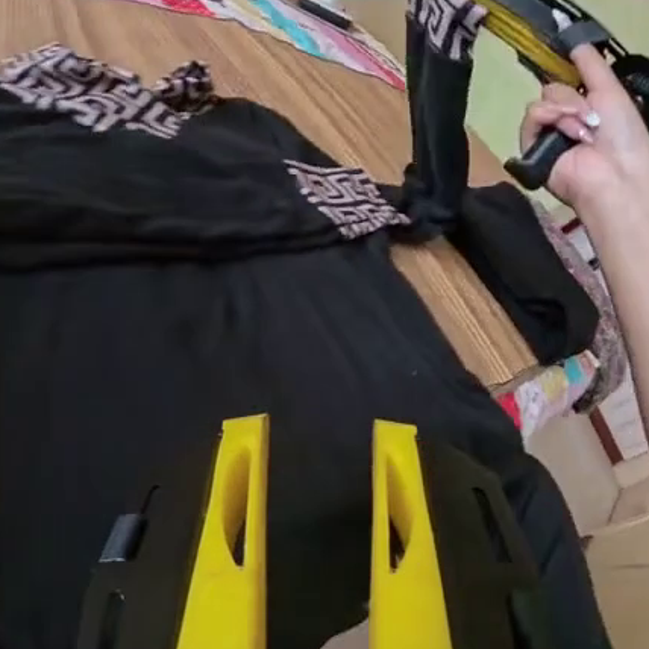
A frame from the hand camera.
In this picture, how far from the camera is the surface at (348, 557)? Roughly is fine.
around 26 cm
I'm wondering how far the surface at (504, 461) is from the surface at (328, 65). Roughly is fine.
around 93 cm
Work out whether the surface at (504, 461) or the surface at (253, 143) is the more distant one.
the surface at (253, 143)
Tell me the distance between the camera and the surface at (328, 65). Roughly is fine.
around 94 cm
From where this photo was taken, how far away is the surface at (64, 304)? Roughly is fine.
around 24 cm
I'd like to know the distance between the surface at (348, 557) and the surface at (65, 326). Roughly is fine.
around 24 cm
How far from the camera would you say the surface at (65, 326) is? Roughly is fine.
around 24 cm
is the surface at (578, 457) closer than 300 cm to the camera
yes
